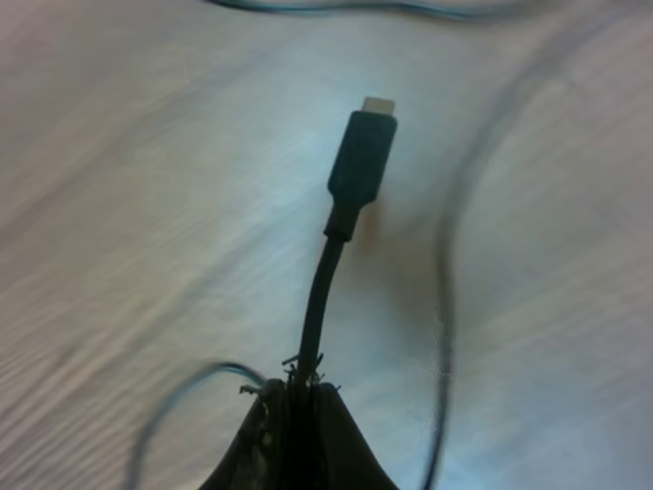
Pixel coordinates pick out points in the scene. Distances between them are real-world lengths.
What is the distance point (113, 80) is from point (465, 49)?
217mm

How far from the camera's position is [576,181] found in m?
0.256

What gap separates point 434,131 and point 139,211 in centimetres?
19.1

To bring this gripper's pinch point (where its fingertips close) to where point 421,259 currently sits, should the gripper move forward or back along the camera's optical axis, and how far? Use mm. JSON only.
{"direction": "forward", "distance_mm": 173}

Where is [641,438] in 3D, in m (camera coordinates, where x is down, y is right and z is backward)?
(0.115, 0.186, -0.266)

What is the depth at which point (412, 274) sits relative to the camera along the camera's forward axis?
0.269 metres

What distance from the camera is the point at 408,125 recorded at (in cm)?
26.1

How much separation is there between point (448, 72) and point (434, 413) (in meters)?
0.205

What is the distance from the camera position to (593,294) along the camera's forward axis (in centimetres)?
26.1

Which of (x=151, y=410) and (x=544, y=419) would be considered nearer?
(x=544, y=419)

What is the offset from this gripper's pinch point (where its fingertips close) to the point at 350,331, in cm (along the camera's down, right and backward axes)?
(1.9, 1.8, -18.1)

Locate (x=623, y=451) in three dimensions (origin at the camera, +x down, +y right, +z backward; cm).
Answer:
(12.3, 17.7, -26.8)

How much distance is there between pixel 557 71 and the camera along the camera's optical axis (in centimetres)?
25.2

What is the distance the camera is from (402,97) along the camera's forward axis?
260 millimetres

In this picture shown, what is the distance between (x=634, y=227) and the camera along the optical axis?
25.6cm

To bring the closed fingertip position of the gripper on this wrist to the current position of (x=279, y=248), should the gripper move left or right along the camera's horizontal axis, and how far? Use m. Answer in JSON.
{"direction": "left", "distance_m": 0.026}

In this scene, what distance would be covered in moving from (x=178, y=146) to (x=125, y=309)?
113mm

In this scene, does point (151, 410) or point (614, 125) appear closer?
point (614, 125)

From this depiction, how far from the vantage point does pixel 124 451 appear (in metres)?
0.297

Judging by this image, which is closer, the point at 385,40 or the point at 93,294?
the point at 385,40

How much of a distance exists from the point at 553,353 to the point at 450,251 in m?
0.086

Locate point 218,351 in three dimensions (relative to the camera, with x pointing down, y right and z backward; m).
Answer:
(0.069, -0.070, -0.284)

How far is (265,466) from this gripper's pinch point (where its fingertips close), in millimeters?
36

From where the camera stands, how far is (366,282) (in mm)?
272

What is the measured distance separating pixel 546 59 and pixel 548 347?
0.547 feet
